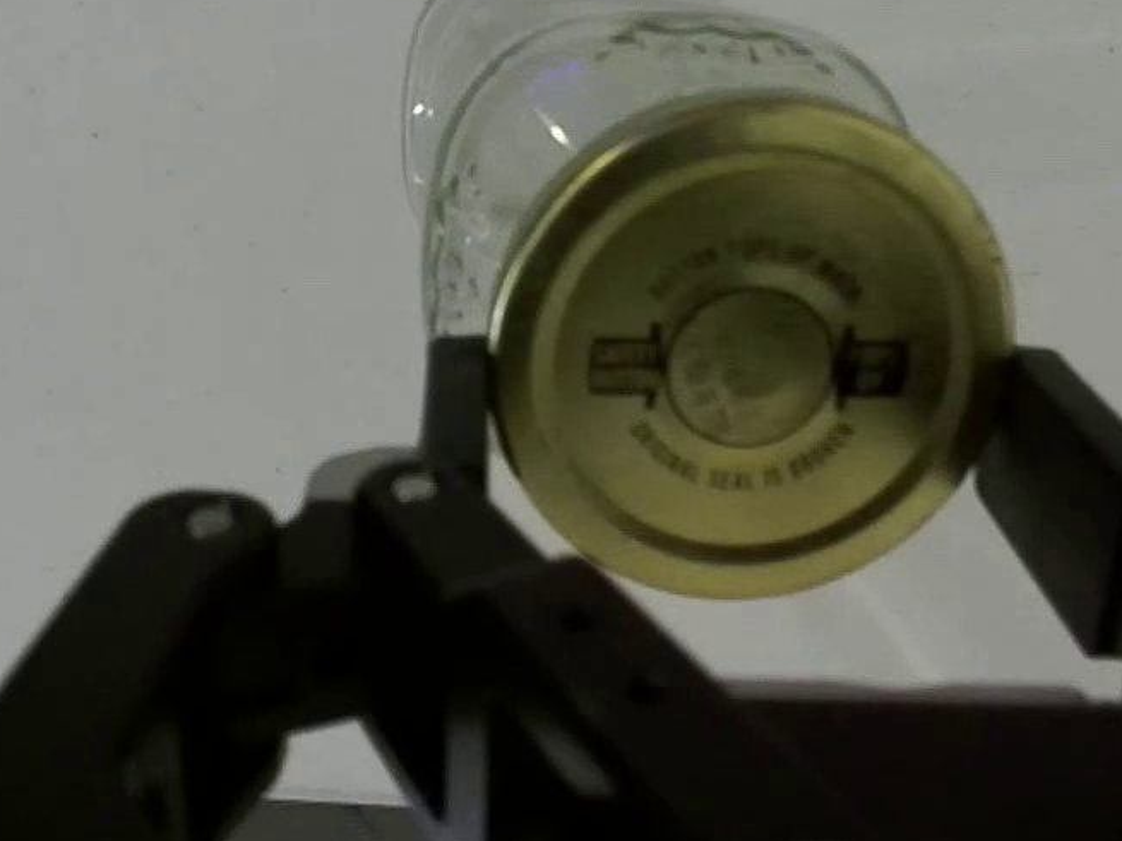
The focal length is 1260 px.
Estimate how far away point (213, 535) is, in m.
0.110
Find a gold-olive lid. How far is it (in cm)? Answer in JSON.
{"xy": [754, 285], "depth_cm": 15.5}
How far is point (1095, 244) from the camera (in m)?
0.364
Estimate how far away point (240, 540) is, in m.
0.110
